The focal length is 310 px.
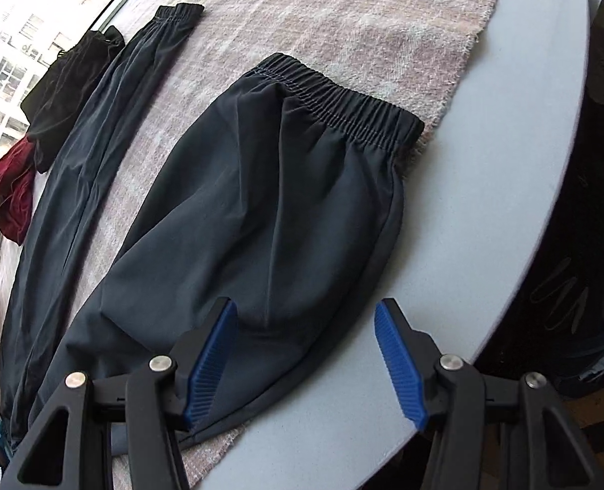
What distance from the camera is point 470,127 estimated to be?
0.130 meters

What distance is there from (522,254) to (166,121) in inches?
10.40

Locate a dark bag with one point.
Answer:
(594, 290)

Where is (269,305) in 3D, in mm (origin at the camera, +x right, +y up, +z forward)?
(-15, -27, 137)

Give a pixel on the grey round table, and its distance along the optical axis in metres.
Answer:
(504,210), 0.118 metres

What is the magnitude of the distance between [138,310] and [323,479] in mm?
137

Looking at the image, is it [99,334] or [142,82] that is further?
[142,82]

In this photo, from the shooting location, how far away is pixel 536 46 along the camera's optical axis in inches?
4.57

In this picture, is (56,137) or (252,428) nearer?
(252,428)

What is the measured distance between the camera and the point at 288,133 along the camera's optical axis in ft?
0.479

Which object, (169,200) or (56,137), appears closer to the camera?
(169,200)

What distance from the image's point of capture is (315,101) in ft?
0.496

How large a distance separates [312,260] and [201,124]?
0.106m

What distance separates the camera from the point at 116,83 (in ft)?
0.906

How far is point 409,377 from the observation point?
77mm

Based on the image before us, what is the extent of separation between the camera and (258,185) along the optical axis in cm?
14.6

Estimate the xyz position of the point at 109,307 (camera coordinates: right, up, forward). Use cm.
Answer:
(-11.5, -3.9, 15.6)

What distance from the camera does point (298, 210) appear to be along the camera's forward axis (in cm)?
14.2

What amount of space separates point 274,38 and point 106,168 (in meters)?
0.191
